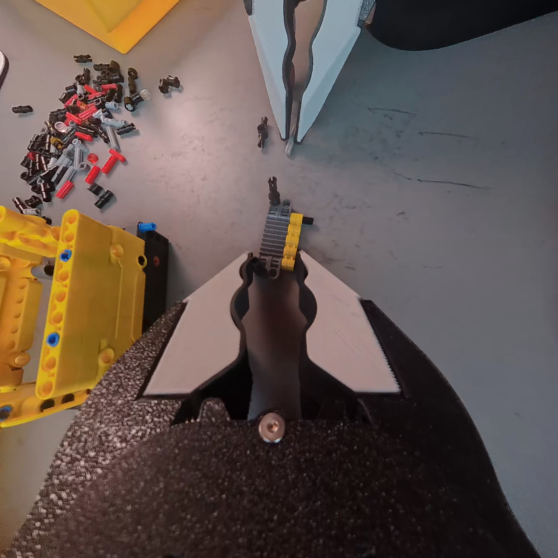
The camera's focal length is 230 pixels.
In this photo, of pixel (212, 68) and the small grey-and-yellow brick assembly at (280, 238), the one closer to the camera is the small grey-and-yellow brick assembly at (280, 238).
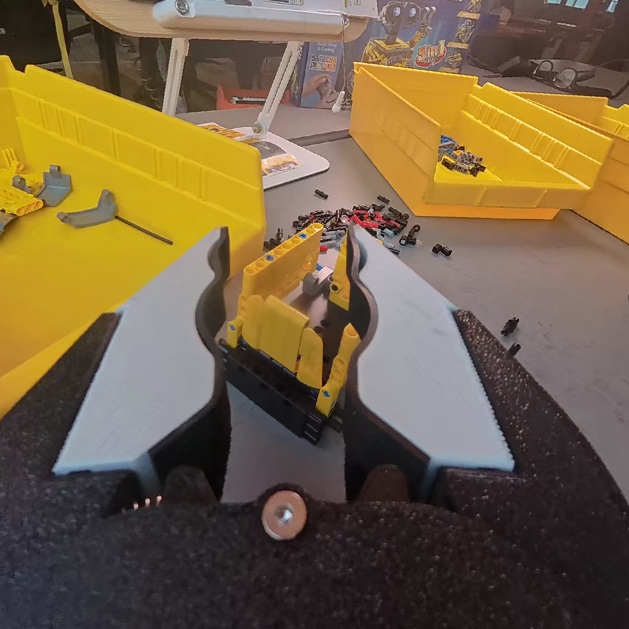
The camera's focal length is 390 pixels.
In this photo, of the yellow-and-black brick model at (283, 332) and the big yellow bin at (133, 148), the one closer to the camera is the yellow-and-black brick model.
